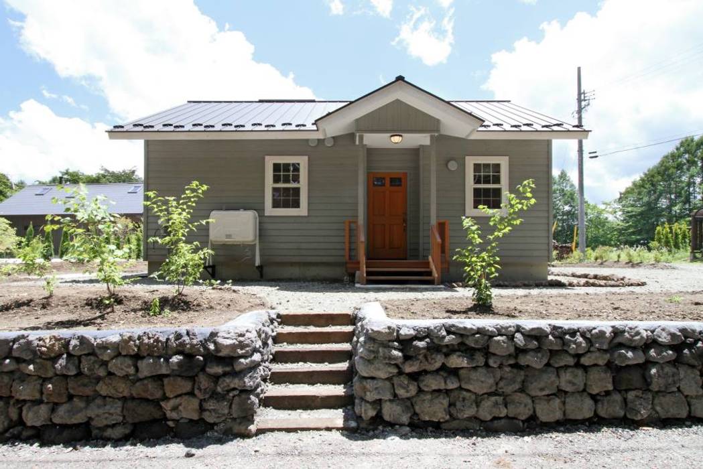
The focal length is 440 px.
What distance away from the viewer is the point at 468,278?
4680mm

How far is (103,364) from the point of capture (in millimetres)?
3189

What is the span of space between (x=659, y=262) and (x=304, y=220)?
40.9 ft

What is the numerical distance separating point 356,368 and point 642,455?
6.65 ft

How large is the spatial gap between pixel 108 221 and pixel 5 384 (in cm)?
170

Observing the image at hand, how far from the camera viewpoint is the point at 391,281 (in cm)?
769

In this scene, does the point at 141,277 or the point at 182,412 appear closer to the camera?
the point at 182,412

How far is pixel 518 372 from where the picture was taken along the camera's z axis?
3.31 m

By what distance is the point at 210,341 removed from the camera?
3148 mm

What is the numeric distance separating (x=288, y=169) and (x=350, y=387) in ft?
19.1

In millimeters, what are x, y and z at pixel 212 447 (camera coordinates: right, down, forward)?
(-948, 1454, 2982)

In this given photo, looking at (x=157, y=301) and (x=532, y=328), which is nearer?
(x=532, y=328)

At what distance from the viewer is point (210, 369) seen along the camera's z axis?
10.3ft

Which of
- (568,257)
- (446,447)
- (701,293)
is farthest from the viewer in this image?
(568,257)

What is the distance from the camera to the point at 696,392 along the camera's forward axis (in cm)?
335

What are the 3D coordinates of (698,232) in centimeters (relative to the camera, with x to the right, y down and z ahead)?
(1294, -6, 1627)

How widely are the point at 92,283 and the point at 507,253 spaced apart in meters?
7.58

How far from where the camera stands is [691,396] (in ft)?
11.0

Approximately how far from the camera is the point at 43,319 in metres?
3.96

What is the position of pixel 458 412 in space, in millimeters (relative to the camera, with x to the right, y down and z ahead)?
(798, 1324, 3248)

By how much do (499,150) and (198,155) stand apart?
5.98 m

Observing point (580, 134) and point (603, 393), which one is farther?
point (580, 134)

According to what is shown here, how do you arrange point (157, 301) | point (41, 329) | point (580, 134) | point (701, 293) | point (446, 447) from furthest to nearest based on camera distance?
1. point (580, 134)
2. point (701, 293)
3. point (157, 301)
4. point (41, 329)
5. point (446, 447)
